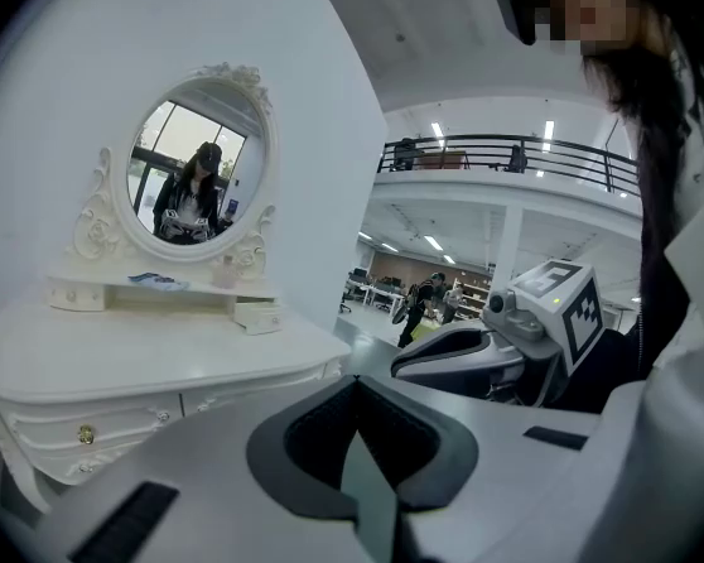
Operator: How long would a straight line from the spot at pixel (528,346) to the spot at pixel (468,275) be? Measure in meters. A rough figure will do. Answer in JSON.
Robot: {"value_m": 5.6}
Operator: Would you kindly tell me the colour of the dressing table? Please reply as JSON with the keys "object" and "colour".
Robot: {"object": "dressing table", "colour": "white"}
Operator: What depth would a depth sensor at the camera report for the spot at pixel (528,346)? Measure in meters. A rough figure will do. Answer in JSON.
Robot: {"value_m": 0.1}
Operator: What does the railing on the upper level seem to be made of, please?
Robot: Dark-painted metal
Operator: Next, the distance between the railed balcony at (515,154) and the spot at pixel (483,280). Measure in meters. A rough figure will do. Answer in JSON.
Robot: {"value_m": 3.3}
Operator: Determine whether the railed balcony at (515,154) is located at a distance greater than 5 metres from the camera. Answer in JSON.
Robot: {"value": false}
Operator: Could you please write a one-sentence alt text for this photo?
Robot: A wide-angle view from a gripper shows an ornate dressing table with an oval mirror in a bright, open indoor space.
